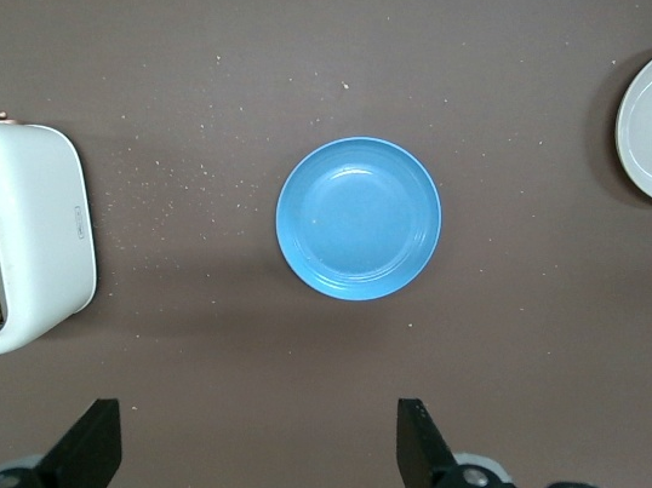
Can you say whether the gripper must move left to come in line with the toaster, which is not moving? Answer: yes
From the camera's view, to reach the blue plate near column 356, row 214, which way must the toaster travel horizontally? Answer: right
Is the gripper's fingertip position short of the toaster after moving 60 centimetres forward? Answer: no
